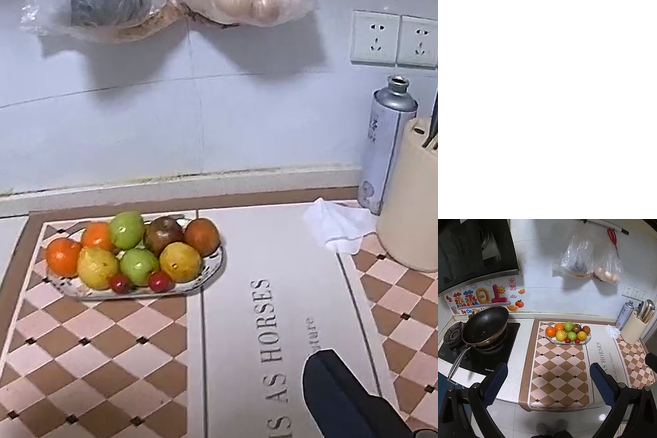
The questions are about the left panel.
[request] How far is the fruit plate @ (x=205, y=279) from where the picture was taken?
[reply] Roughly 56.7 centimetres.
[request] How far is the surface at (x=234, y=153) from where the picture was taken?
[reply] Roughly 70.1 centimetres.
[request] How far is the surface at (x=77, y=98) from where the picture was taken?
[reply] Roughly 59.7 centimetres.
